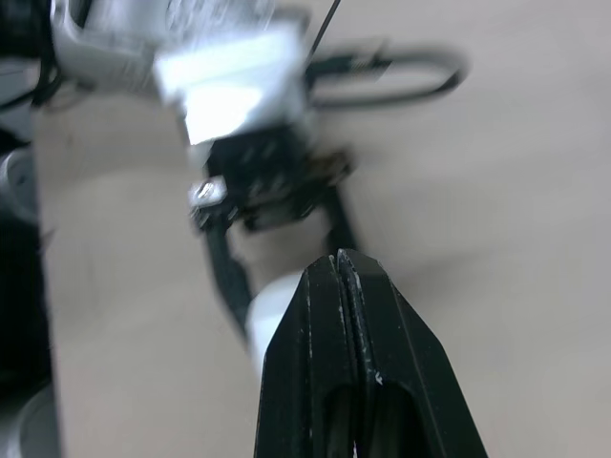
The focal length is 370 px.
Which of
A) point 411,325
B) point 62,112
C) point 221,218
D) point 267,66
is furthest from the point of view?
point 62,112

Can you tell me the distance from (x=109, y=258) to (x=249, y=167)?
13.5 cm

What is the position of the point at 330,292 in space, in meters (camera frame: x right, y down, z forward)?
(0.005, 0.012, 0.072)

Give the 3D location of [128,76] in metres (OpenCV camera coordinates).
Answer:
(-0.100, -0.085, 0.209)

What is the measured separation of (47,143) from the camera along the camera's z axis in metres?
0.261

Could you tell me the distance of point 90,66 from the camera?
20.3 centimetres

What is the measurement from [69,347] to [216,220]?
0.451 feet

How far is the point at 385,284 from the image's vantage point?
2.86 inches

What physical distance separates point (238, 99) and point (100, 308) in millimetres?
176

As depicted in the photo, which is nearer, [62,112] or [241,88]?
[241,88]

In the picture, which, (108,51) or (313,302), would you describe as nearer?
(313,302)

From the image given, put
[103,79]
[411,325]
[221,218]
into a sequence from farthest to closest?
[103,79]
[221,218]
[411,325]

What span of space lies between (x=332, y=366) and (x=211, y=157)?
0.129m

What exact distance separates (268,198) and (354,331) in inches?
4.45

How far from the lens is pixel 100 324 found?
0.228 metres

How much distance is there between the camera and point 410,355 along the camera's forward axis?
0.199 ft

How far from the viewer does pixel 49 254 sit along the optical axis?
239 mm

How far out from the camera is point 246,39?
12.0cm

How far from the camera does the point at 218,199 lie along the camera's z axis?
0.167 meters

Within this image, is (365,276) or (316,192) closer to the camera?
(365,276)

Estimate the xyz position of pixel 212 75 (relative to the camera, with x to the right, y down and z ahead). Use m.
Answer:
(-0.029, -0.048, 0.117)

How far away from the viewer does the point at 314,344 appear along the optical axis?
0.062 meters

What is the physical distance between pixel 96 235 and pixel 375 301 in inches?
9.02
